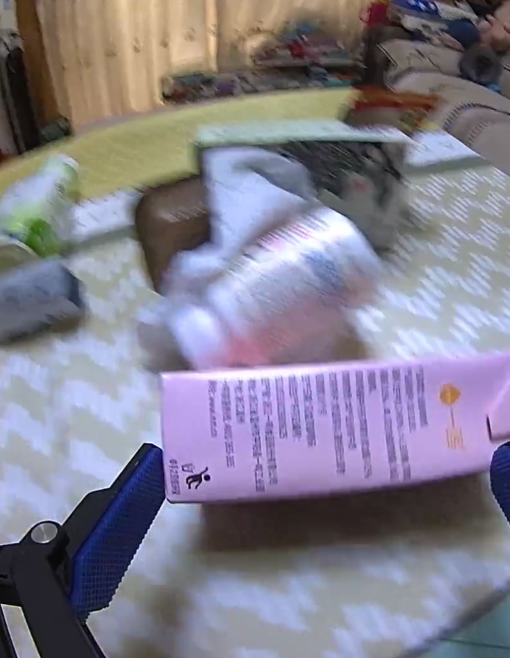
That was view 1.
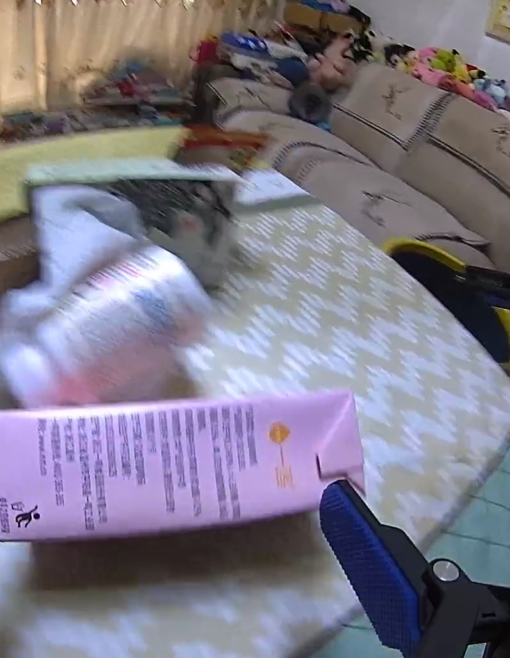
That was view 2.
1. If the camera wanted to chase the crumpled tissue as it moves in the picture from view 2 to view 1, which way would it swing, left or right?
right
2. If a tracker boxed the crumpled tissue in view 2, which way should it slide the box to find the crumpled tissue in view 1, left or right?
right
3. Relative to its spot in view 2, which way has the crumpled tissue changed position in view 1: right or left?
right
